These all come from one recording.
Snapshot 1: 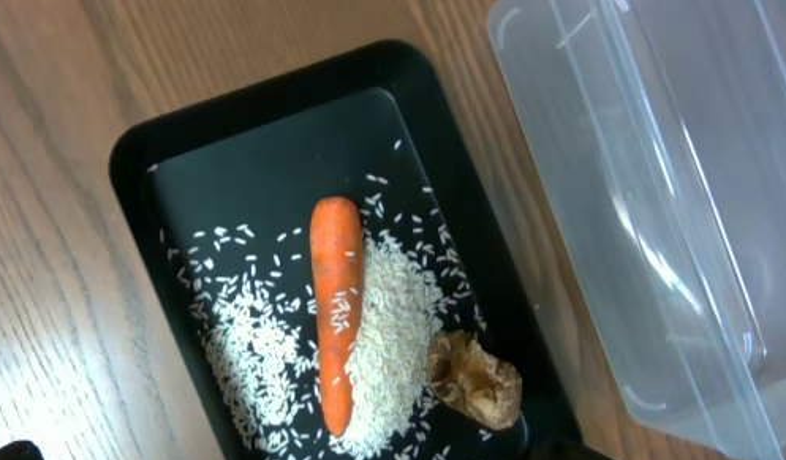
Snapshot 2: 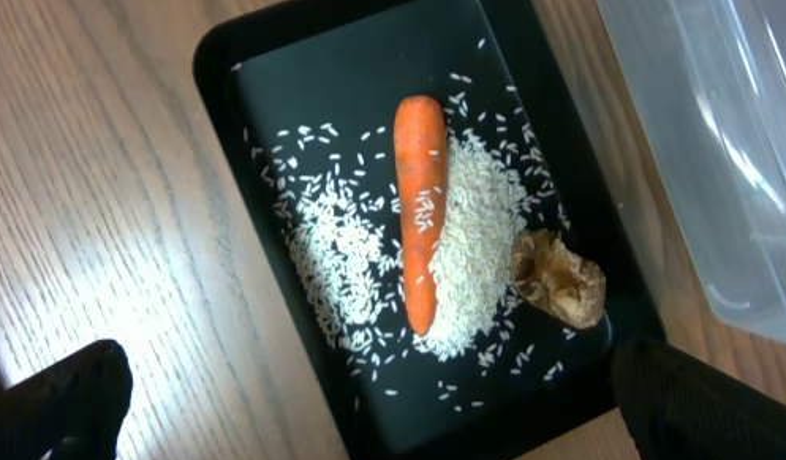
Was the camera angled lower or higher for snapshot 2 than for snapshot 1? lower
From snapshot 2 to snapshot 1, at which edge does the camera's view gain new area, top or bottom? top
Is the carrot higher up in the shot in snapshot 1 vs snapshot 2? no
